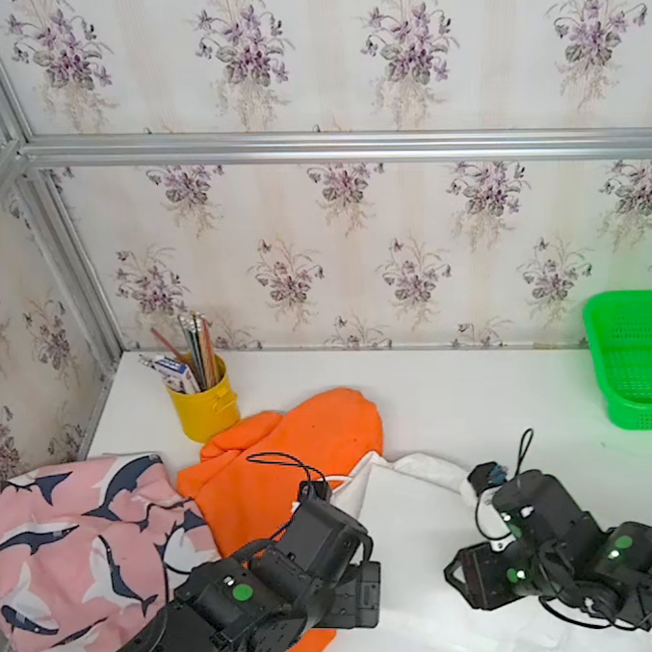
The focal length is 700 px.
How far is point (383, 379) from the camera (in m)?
1.262
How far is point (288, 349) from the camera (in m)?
1.252
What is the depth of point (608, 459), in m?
1.110
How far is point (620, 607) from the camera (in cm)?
59.1
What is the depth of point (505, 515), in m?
0.653
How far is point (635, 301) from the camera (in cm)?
118.7
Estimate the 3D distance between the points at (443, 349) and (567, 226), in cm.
30.3
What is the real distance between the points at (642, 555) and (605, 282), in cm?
68.7
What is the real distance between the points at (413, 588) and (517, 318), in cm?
53.8
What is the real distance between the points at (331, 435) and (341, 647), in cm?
30.6
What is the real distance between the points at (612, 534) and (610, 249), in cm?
63.9
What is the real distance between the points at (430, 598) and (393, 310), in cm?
52.5
